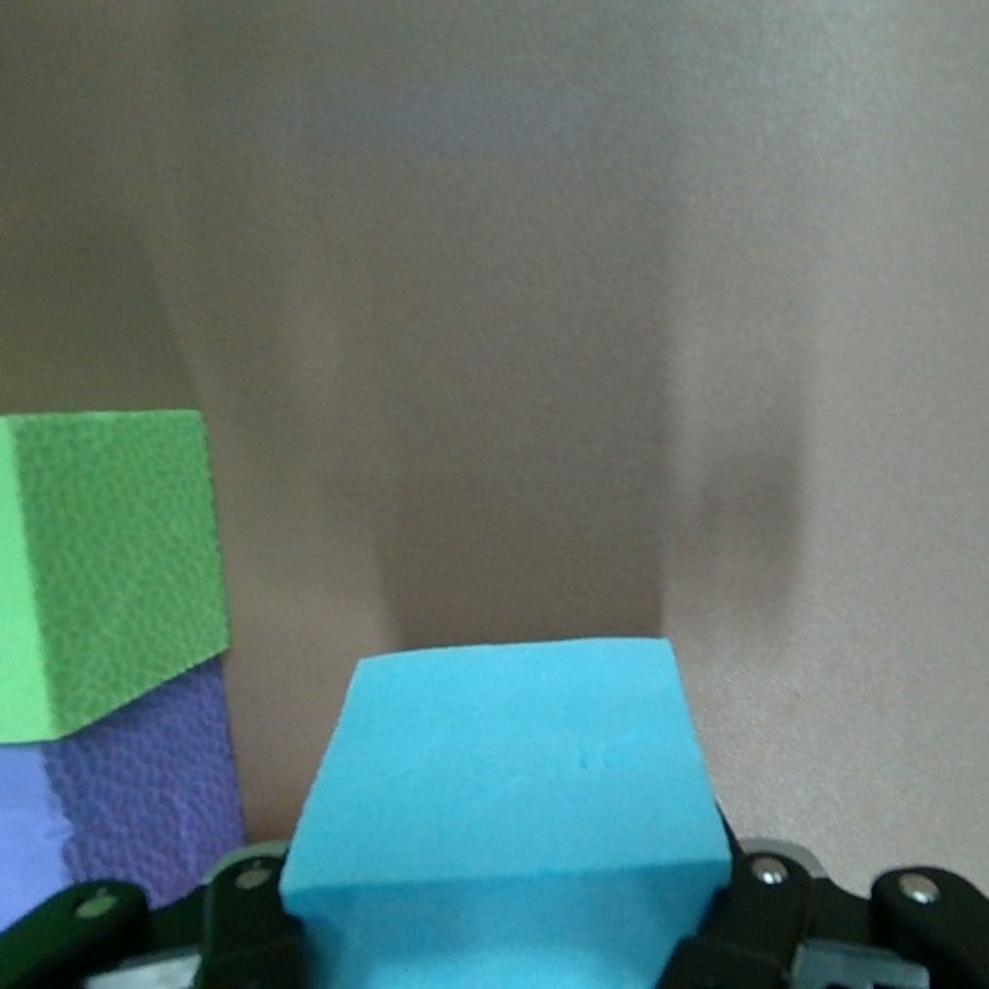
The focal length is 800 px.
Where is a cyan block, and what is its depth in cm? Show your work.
Pixel: (512, 825)
Edges: (303, 813), (718, 813)
Size in the image = 718 − 303 = 415 px
Actual size ≈ 5.9 cm
Distance from the camera = focal length × actual size ÷ size in the image = 800 × 5.9 ÷ 415 = 11.4 cm
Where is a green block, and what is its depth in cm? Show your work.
Pixel: (66, 547)
Edges: (61, 415), (72, 730)
Size in the image = √((72 − 61)² + (730 − 415)²) = 315 px
Actual size ≈ 6.0 cm
Distance from the camera = focal length × actual size ÷ size in the image = 800 × 6.0 ÷ 315 = 15.2 cm
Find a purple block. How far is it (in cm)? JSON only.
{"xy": [130, 798], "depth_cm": 17.1}
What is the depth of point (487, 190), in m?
0.186
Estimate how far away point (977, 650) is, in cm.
18.7
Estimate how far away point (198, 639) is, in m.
0.192
